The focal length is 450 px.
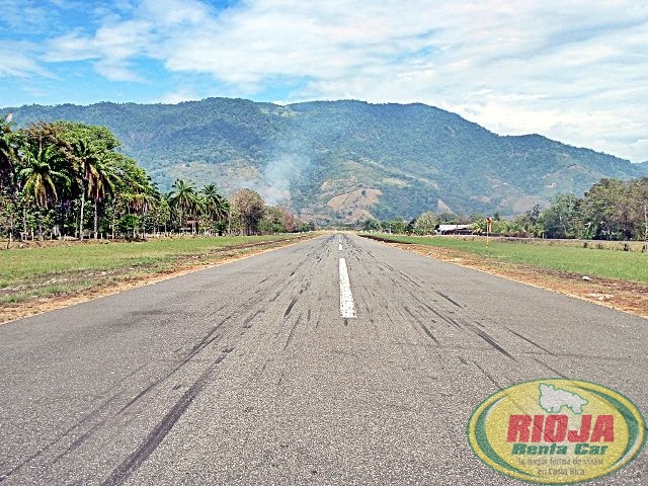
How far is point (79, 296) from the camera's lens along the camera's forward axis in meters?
11.2

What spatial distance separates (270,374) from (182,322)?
319 centimetres

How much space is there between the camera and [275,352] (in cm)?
544

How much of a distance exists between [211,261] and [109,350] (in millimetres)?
18533

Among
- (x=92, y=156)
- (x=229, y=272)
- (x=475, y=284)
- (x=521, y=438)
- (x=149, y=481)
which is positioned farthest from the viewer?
(x=92, y=156)

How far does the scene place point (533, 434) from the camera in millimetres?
3305

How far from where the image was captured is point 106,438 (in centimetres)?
320

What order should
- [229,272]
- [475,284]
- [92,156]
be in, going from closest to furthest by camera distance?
1. [475,284]
2. [229,272]
3. [92,156]

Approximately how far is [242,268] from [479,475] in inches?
623

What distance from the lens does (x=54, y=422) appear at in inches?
137

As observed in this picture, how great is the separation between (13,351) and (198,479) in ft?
14.4

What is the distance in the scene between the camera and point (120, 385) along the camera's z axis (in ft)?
14.2

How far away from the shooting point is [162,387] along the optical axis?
13.9ft

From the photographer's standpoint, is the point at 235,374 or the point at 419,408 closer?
the point at 419,408

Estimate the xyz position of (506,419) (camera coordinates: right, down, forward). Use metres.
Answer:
(1.44, 1.39, 3.53)

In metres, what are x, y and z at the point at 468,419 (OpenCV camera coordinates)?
(1.14, 1.39, 3.53)

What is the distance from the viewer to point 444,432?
3297 millimetres

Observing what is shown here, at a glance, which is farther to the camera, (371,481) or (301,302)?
(301,302)

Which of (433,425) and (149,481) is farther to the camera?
(433,425)

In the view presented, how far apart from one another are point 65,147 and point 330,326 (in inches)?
2403

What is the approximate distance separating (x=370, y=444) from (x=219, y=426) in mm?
1147

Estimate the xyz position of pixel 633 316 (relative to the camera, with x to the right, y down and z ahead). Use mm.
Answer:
(5880, 1395, 8523)

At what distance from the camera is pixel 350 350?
5.58 m
